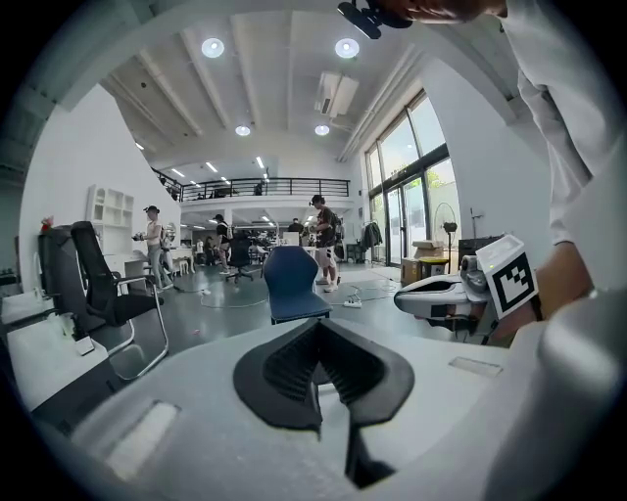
closest to lens, point <268, 116> or point <203, 235>: point <268, 116>
lens-to-point <258, 273> distance: 381 cm
point <379, 276>/point <273, 279> closer to camera: point <273, 279>
point <449, 216> observed depth: 222 cm
point <182, 285> distance to camera: 246 cm
